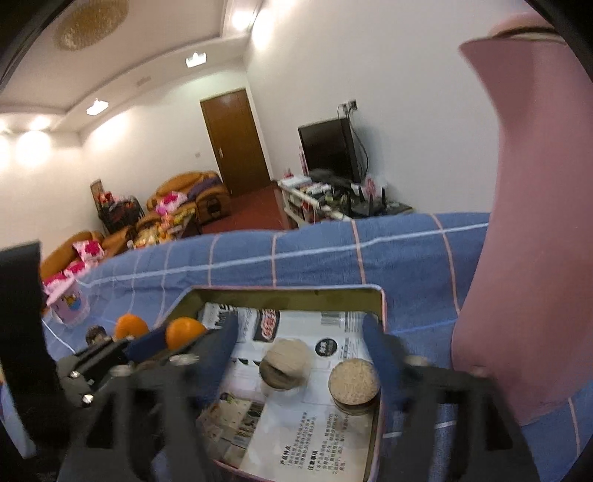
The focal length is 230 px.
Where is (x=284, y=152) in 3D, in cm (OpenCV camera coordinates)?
(-20.6, -146.6, 303.3)

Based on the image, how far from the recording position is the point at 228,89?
10.763 ft

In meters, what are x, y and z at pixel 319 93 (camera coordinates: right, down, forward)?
(0.172, -1.336, 1.534)

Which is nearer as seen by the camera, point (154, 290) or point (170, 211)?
point (154, 290)

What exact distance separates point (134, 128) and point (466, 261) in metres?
4.818

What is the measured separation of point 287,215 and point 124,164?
3.387 metres

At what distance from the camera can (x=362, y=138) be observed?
4.361 ft

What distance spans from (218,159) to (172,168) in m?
0.891

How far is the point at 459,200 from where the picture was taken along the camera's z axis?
32.48 inches

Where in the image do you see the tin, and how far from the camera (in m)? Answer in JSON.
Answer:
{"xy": [288, 291], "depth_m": 0.197}

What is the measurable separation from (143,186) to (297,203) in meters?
3.290

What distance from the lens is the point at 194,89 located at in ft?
9.999

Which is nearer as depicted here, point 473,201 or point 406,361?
point 406,361

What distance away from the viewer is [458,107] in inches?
23.60

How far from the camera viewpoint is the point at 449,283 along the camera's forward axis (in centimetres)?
18.0

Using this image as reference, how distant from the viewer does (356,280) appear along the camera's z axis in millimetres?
208

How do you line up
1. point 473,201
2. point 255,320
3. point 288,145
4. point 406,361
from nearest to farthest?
1. point 406,361
2. point 255,320
3. point 473,201
4. point 288,145

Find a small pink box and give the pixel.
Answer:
[68,303]

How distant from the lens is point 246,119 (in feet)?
11.969
